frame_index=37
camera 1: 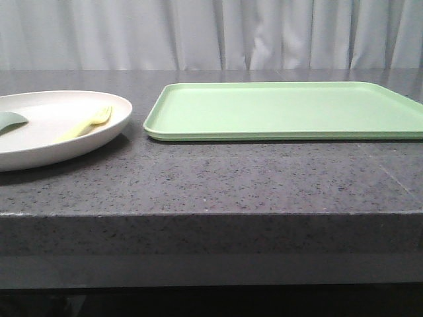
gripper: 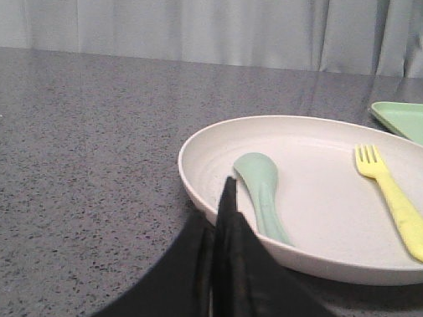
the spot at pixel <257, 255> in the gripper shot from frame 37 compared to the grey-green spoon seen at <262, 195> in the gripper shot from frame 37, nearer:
the spot at pixel <257, 255> in the gripper shot from frame 37
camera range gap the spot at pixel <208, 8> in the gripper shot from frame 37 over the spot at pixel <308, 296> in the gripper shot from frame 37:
0.649 metres
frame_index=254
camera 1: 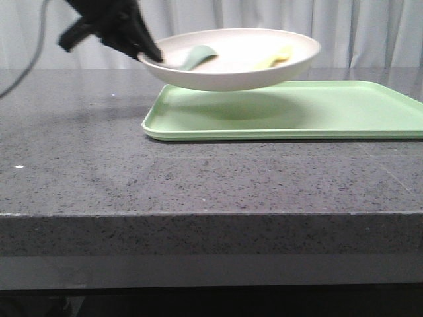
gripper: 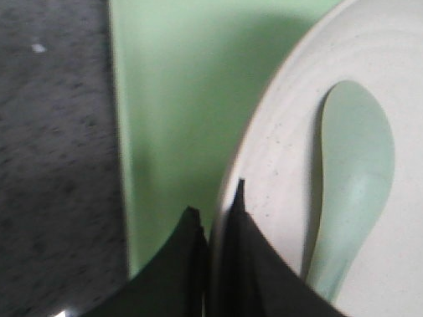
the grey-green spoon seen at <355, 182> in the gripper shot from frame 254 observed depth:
0.182 metres
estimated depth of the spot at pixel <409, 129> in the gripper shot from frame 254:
0.196 metres
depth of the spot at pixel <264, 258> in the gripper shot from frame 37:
0.086 metres
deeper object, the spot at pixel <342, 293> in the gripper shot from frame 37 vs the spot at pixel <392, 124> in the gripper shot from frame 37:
the spot at pixel <392, 124> in the gripper shot from frame 37
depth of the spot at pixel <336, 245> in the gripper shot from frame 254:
0.182 metres
